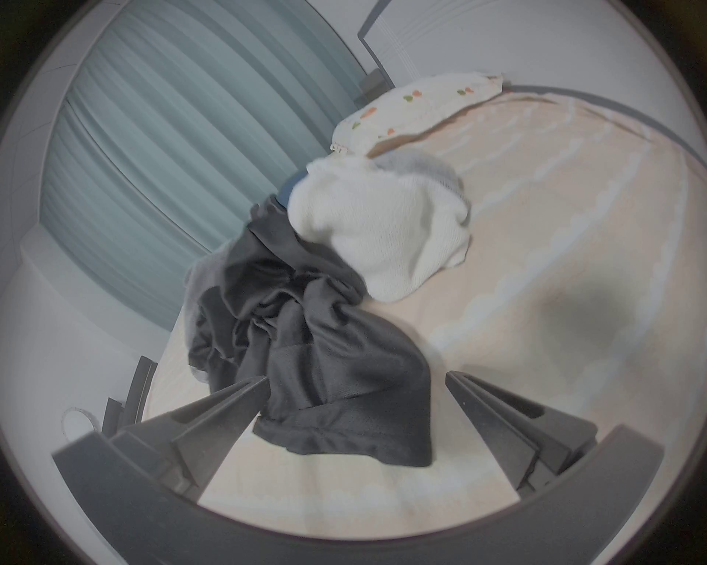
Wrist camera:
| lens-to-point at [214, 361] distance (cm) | 21.6 |
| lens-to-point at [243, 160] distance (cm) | 99.0 |
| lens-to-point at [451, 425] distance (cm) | 8.3 |
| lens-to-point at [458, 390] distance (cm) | 7.6 |
